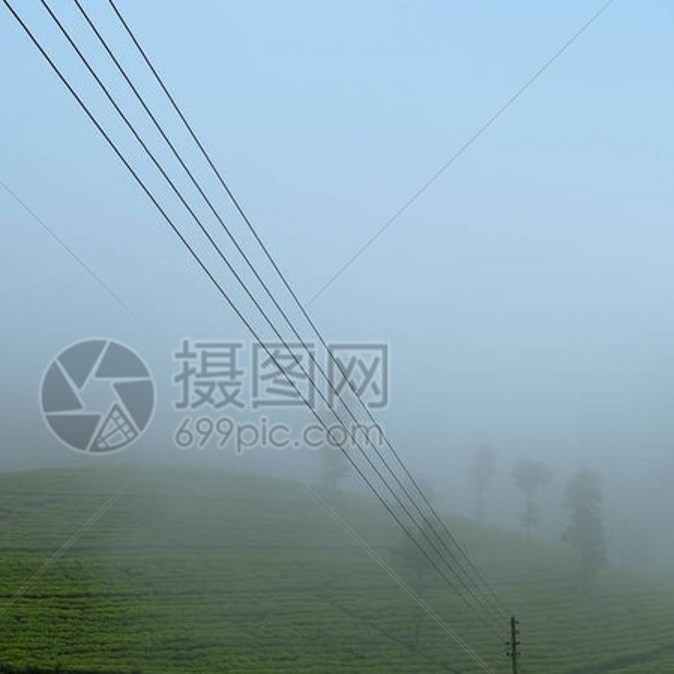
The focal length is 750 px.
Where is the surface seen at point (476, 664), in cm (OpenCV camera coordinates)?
(1163, 2852, 6472)

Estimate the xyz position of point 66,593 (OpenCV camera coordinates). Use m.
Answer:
(-24.99, 24.00, 64.17)

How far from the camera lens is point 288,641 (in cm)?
6240

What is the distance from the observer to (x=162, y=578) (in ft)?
243

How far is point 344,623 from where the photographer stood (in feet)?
229

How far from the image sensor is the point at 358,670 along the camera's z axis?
58.0m

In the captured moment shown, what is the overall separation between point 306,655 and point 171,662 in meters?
12.5

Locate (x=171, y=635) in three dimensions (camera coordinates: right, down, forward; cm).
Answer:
(-1366, 2489, 5827)

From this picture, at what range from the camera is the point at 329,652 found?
202ft

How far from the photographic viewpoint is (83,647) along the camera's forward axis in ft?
170

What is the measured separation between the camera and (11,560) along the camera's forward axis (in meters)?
72.4

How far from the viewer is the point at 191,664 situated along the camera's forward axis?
52683 mm

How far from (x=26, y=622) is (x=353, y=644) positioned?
92.4 feet

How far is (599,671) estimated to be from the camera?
2681 inches
